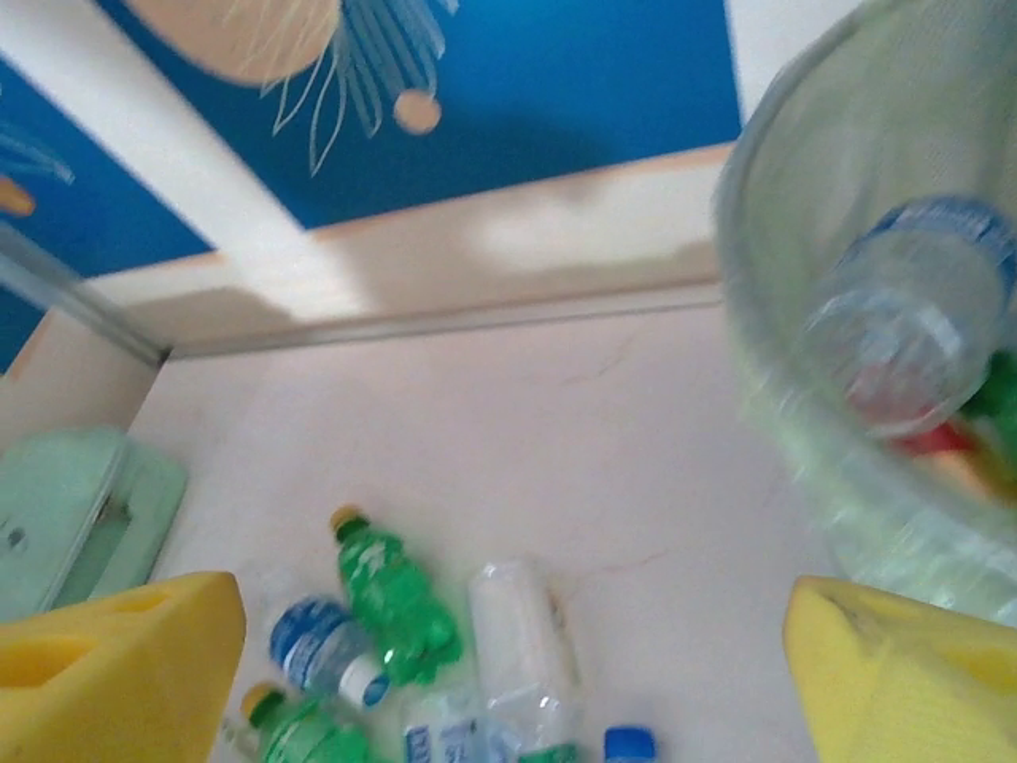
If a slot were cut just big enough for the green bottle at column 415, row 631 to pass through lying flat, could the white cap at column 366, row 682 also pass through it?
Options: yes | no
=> yes
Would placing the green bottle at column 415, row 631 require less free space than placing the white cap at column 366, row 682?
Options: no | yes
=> no
